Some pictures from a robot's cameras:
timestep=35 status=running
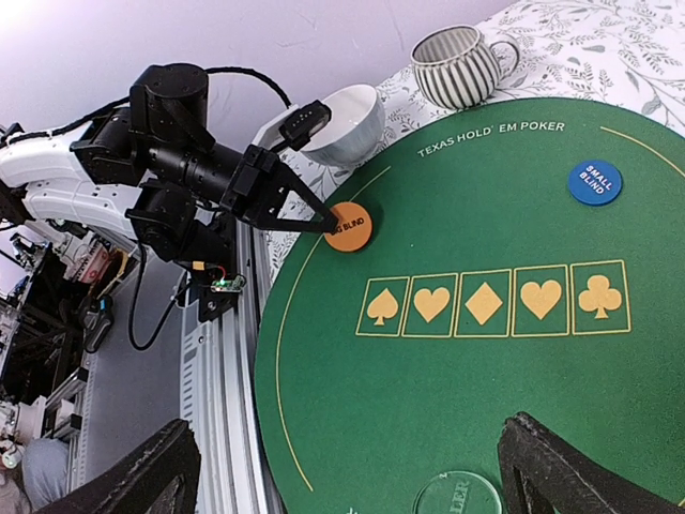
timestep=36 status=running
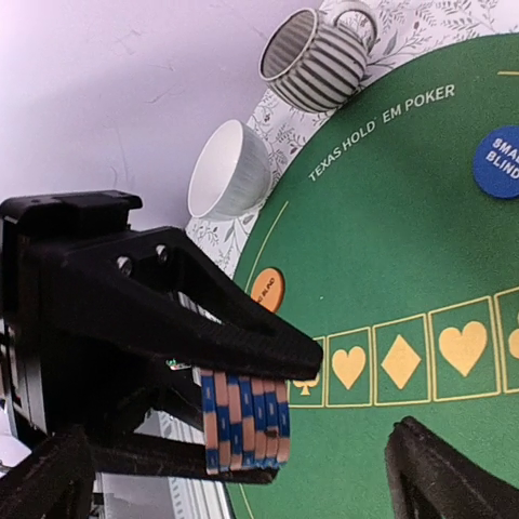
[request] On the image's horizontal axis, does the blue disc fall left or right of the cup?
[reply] Right
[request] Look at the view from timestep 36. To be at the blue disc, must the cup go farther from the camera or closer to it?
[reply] Closer
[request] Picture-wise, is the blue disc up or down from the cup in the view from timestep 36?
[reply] Down
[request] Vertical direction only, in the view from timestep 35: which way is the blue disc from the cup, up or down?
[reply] Down
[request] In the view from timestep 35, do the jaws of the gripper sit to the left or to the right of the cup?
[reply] Left
